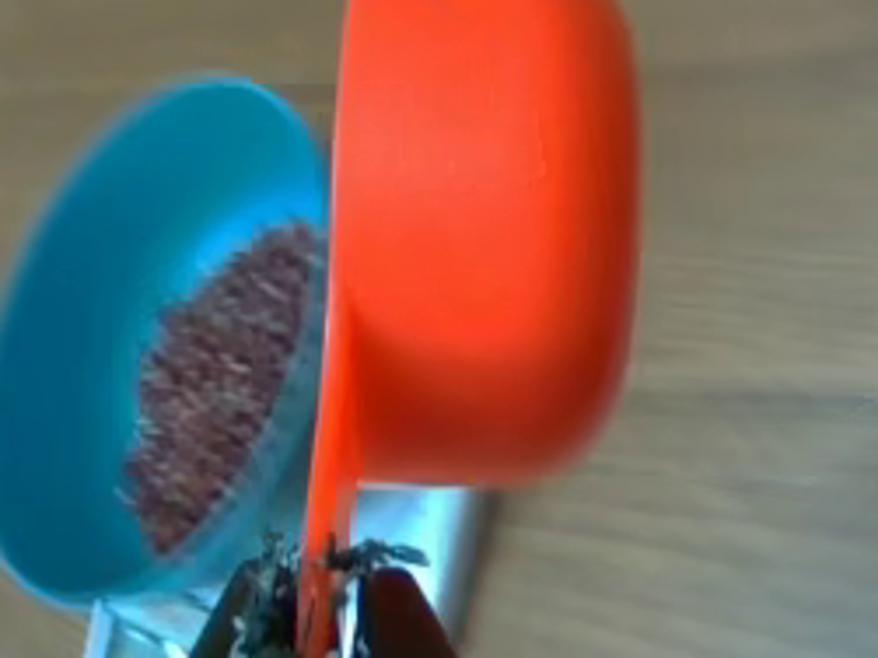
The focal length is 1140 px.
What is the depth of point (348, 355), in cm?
10.3
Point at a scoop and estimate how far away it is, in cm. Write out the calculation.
Position in the image: (484, 106)
Endpoints: (331, 308), (628, 330)
Span in pixels = √((628 - 331)² + (330 - 308)²) = 298 px
Real span ≈ 2.8 cm
Distance = focal length · real span / span in pixels = 1140 · 2.8 / 298 = 10.7 cm
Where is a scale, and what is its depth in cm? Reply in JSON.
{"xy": [141, 635], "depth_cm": 41.8}
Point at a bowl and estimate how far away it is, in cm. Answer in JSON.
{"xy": [204, 169], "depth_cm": 40.5}
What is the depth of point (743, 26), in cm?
37.0
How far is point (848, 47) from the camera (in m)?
0.342
